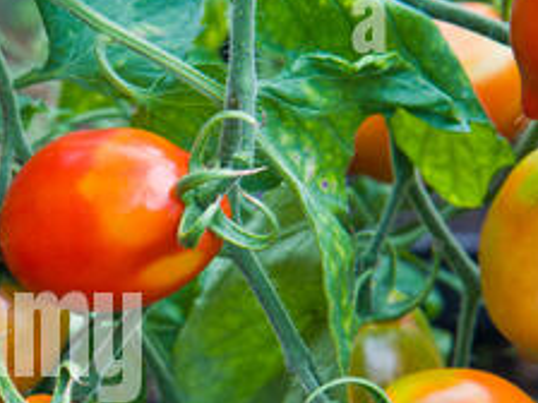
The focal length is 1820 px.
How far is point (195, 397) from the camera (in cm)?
55.5
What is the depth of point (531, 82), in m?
0.462
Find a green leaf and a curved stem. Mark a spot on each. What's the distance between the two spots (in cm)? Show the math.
Green leaf: pixel (241, 382), depth ≈ 55.2 cm
Curved stem: pixel (457, 267), depth ≈ 54.8 cm
Offset across the image ≈ 7.3 cm
Depth offset = 55.2 - 54.8 = 0.4 cm
Distance = √(offset across the image² + depth offset²) = √(7.3² + 0.4²) = 7.3 cm
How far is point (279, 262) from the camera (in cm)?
53.8
